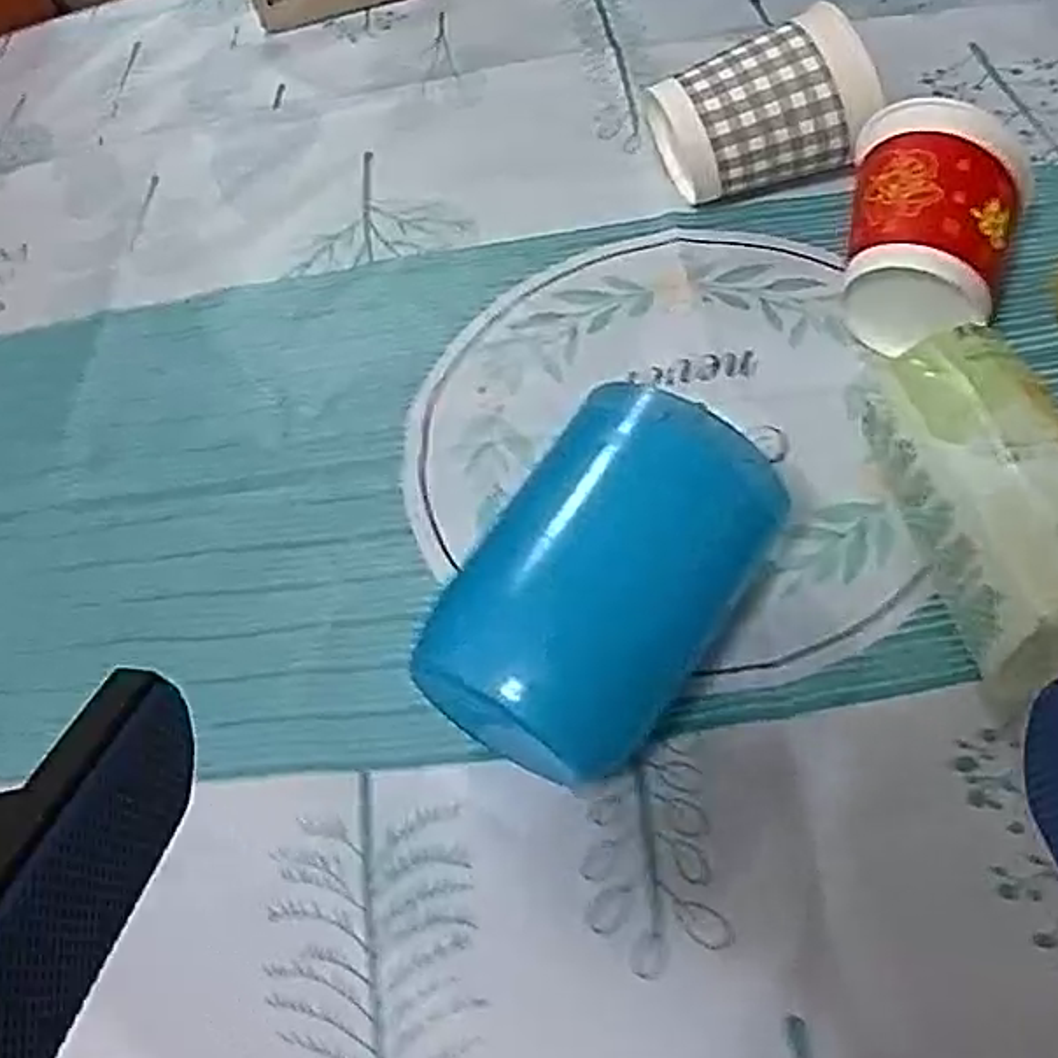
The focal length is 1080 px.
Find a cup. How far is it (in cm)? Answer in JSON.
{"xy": [599, 582], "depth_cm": 27.7}
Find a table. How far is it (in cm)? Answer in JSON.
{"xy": [430, 1039], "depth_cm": 24.7}
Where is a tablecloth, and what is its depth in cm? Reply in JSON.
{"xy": [324, 969], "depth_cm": 26.2}
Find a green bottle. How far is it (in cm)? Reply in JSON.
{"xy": [1025, 505], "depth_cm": 26.7}
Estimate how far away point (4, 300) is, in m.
0.479
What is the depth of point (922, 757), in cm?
28.5
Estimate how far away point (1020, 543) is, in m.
0.262
